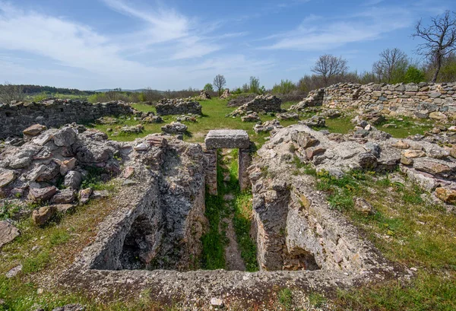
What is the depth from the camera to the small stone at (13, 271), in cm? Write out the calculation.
Edges: (6, 277), (22, 265)
True span parallel to the image plane ~ 27.8 cm
Span in the image = sqrt((22 - 6)**2 + (277 - 265)**2) = 20 px
Focal length ~ 220 px
Depth = focal length * true span / span in the image = 220 * 27.8 / 20 = 305.8 cm
